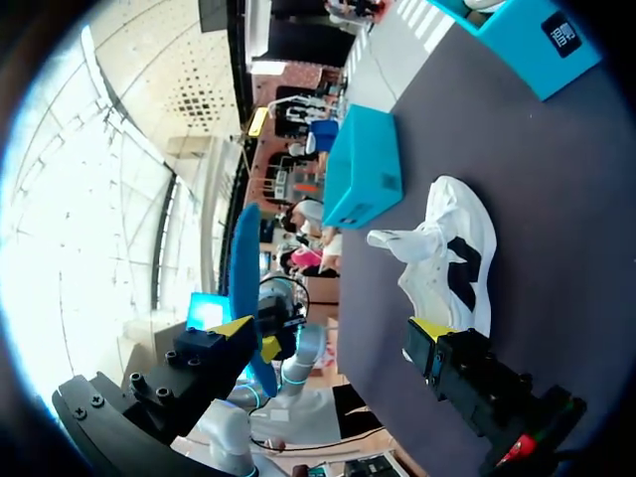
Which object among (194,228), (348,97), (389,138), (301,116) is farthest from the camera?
(194,228)

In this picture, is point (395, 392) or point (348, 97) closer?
point (395, 392)

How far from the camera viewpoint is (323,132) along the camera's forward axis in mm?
3317

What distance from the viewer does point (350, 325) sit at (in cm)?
81.9

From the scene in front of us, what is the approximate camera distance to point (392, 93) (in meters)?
2.11

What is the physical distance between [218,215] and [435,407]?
709.3cm

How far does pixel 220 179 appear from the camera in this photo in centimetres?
557.0

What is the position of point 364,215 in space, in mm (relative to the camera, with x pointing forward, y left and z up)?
(656, -102, 93)

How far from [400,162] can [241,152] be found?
281.32 inches

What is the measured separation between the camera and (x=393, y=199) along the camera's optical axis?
0.52 metres

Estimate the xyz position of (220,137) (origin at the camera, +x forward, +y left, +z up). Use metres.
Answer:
(5.389, 3.583, 3.427)

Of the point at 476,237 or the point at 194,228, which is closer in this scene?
the point at 476,237

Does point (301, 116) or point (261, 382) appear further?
point (301, 116)

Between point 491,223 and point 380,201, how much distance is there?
32.8 cm

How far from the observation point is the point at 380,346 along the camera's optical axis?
54.2 cm

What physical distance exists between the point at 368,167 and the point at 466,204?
29.5cm

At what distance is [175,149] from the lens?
4649mm

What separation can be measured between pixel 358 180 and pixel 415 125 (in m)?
0.21

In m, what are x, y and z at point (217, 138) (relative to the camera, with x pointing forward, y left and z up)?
(5.312, 3.645, 3.364)

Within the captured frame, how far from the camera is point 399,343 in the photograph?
0.45 metres

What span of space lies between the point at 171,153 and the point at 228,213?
288.0 cm

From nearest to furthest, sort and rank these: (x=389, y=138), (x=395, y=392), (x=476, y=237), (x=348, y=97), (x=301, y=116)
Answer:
(x=476, y=237) → (x=395, y=392) → (x=389, y=138) → (x=348, y=97) → (x=301, y=116)

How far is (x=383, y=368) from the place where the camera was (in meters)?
0.50
